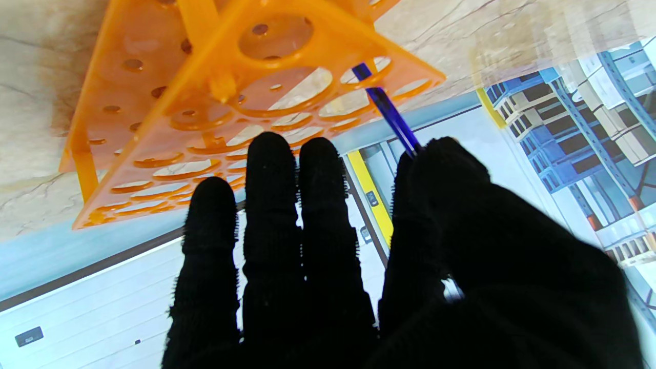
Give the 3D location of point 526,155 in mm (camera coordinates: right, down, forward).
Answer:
(275, -40, 385)

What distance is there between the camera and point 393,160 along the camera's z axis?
1.248 ft

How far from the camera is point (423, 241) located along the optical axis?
0.345 ft

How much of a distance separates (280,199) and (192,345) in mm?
52

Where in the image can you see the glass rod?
[387,113]

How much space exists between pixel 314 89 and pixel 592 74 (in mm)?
466

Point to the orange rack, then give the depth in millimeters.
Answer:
(205,102), 76 millimeters

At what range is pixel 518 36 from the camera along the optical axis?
0.243 m

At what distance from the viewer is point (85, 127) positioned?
143 millimetres

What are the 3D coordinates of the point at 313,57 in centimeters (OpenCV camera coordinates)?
(-0.4, -3.3, 7.3)

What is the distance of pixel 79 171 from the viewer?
0.531ft

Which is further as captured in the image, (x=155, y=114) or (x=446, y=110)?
(x=446, y=110)

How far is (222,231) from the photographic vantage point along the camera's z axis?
10.3 centimetres

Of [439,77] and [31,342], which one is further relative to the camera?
[31,342]

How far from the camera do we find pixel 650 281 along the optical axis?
1.169 feet

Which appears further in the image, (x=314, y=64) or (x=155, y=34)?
(x=155, y=34)

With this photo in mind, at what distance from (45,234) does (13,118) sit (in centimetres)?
32.4

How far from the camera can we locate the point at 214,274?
9.7 centimetres

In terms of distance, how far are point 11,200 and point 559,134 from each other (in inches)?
24.56
